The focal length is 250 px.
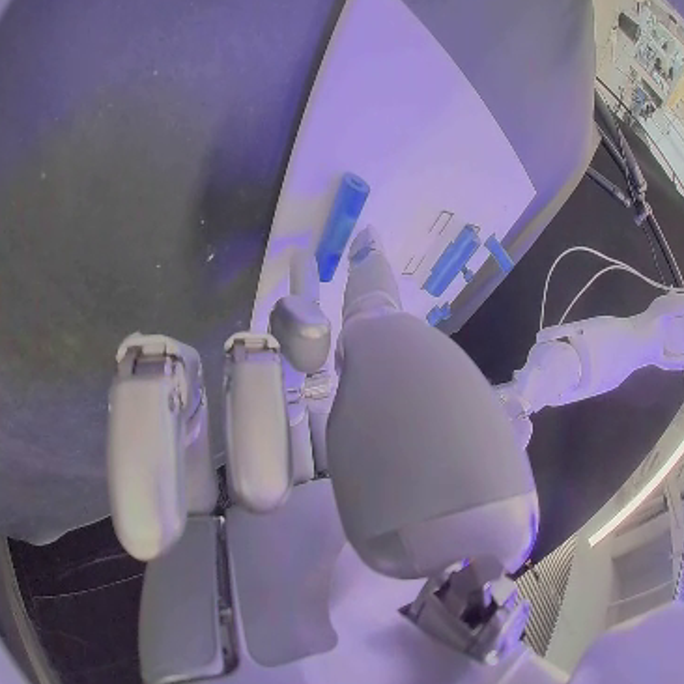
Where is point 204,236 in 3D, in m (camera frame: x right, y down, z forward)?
(-0.061, -0.036, 0.098)

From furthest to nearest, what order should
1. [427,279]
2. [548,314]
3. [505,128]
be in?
[548,314], [427,279], [505,128]

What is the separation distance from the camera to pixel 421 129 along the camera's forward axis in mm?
112

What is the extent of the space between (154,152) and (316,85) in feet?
0.198

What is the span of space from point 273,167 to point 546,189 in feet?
1.520

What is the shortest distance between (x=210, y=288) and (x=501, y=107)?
0.212m

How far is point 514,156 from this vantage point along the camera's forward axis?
180 millimetres

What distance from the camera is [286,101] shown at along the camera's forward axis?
0.076 m

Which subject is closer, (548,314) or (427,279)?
(427,279)

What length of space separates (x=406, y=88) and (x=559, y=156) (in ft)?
1.143

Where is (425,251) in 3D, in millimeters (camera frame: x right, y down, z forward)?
(67, -59, 193)

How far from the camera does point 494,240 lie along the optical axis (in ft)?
0.887

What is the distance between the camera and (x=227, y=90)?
62 mm

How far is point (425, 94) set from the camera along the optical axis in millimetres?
96

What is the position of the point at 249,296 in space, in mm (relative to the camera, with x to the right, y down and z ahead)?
(-55, -21, 144)

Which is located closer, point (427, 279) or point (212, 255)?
point (212, 255)

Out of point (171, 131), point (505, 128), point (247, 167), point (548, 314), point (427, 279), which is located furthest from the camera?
point (548, 314)

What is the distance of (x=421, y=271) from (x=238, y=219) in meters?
0.160

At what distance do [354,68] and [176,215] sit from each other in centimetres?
8.3

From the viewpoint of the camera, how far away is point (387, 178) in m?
0.129

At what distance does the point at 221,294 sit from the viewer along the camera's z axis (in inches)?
5.09

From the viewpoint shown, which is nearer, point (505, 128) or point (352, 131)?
point (352, 131)

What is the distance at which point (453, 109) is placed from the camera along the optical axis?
0.110m
